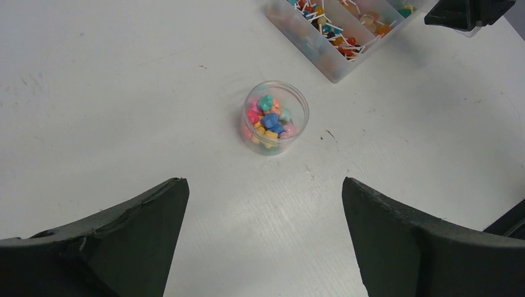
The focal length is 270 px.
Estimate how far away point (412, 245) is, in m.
0.077
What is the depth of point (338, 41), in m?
0.421
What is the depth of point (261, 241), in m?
0.340
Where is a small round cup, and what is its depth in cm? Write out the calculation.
Position in the image: (265, 145)
Edge pixels: (253, 150), (291, 85)
Size in pixels = sqrt((291 - 253)^2 + (150 - 85)^2) = 75 px
Real size: about 9.9 cm
Depth = focal length * real size / size in pixels = 270 * 9.9 / 75 = 35.6 cm
